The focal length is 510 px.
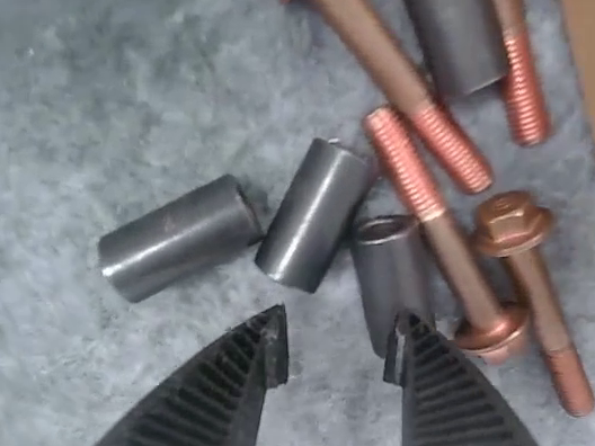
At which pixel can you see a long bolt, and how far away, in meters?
(383, 51), 0.119 meters

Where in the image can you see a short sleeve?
(394, 270)

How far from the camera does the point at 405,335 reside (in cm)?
10.8

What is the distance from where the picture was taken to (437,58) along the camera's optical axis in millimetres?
118

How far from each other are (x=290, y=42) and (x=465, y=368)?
0.283ft

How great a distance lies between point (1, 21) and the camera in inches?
4.81

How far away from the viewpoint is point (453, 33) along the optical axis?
4.53 inches

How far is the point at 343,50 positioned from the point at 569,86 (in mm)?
62

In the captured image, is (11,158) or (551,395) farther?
(551,395)

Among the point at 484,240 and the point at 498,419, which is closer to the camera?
the point at 498,419

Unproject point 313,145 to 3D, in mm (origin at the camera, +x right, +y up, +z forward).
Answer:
(4, 18, 119)

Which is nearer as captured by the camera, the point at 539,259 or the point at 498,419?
the point at 498,419

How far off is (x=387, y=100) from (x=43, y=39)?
82 millimetres

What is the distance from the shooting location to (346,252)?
13.7 cm

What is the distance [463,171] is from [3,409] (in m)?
0.13

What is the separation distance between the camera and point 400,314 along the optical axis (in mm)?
119

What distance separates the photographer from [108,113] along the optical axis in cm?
12.7

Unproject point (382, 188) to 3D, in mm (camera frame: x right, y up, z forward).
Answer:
(23, 9, 134)

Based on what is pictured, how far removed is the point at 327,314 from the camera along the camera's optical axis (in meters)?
0.14
